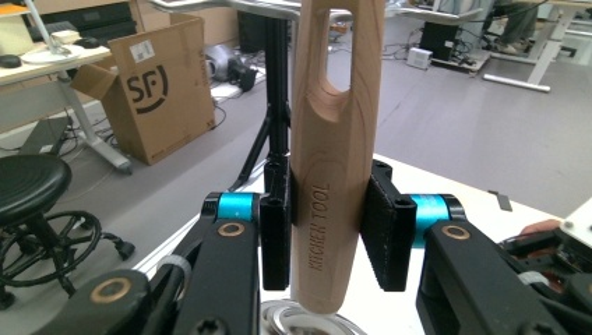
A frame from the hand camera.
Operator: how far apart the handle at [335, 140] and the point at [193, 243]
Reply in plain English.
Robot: The Euclidean distance from the handle at [335, 140] to the point at [193, 243] measures 5 cm.
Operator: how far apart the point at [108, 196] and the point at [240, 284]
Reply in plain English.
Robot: The Euclidean distance from the point at [108, 196] to the point at [240, 284] measures 166 cm.
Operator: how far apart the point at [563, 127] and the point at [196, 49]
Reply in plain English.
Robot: The Euclidean distance from the point at [563, 127] to the point at [196, 49] measures 240 cm.
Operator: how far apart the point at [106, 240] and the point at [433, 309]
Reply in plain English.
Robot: The Euclidean distance from the point at [106, 240] to the point at [433, 309] measures 145 cm.
